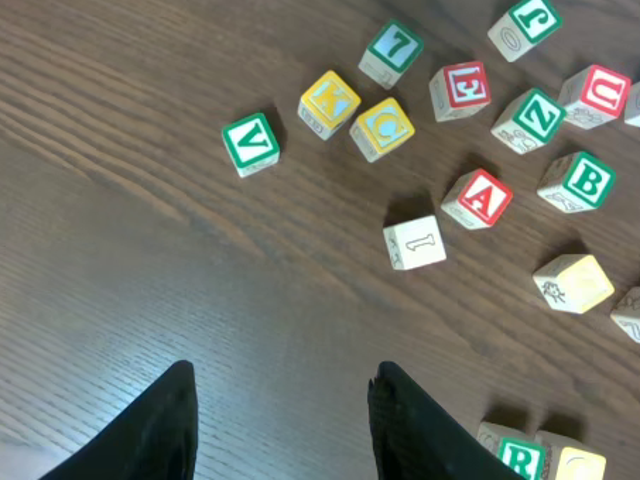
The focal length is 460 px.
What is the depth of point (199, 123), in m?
0.33
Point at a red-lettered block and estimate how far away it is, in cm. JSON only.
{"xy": [476, 202], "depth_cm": 30.4}
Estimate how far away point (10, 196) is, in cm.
32.3
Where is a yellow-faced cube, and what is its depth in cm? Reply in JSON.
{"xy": [382, 132], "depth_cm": 30.5}
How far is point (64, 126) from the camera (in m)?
0.33
